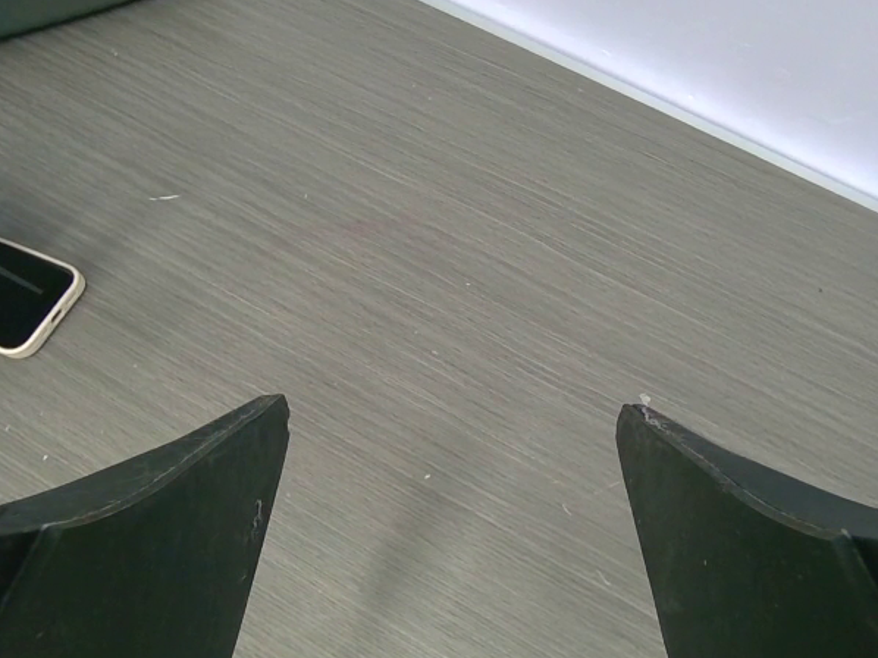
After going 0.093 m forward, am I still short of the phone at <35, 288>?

Yes.

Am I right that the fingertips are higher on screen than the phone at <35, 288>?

No.

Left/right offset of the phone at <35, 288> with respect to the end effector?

Left 0.305 m.

